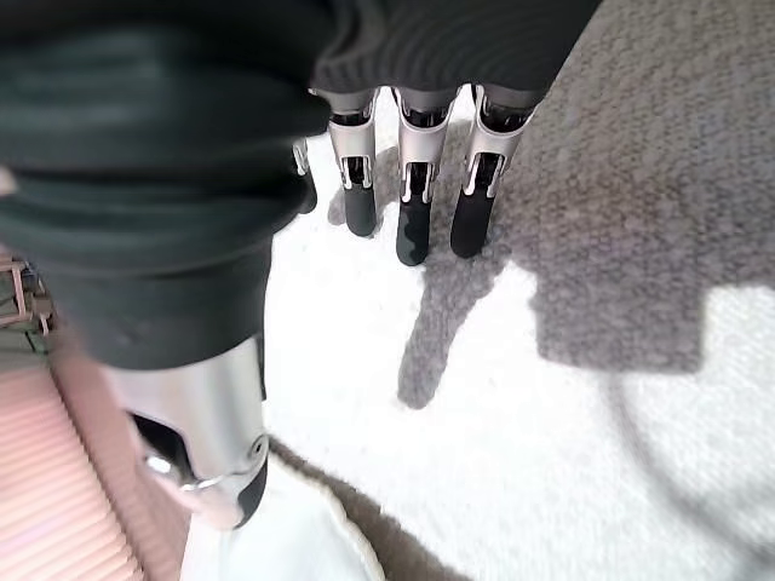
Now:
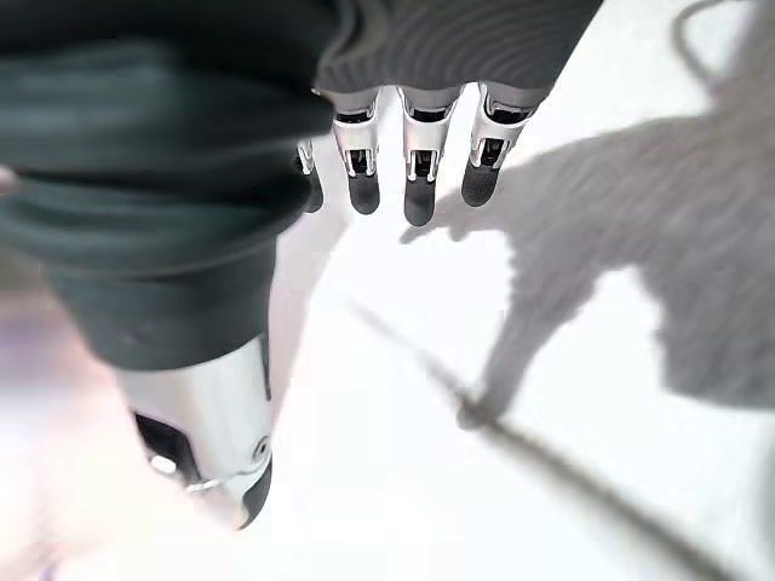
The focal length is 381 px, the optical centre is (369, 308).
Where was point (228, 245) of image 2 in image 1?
on the gripper
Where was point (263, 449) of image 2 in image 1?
on the gripper
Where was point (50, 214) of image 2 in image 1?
on the gripper
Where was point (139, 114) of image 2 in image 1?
on the gripper
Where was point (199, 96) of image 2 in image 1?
on the gripper
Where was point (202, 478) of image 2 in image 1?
on the gripper
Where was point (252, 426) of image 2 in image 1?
on the gripper
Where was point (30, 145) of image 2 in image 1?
on the gripper
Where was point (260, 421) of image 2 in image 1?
on the gripper
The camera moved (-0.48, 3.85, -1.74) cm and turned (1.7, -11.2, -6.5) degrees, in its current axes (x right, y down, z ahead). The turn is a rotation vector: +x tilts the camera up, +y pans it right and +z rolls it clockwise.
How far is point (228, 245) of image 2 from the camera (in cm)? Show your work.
Match in image 1: it moves with the camera, so can't triangulate
Depth ≈ 5.3 cm
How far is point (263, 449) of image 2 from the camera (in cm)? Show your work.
Match in image 1: it moves with the camera, so can't triangulate
Depth ≈ 8.3 cm
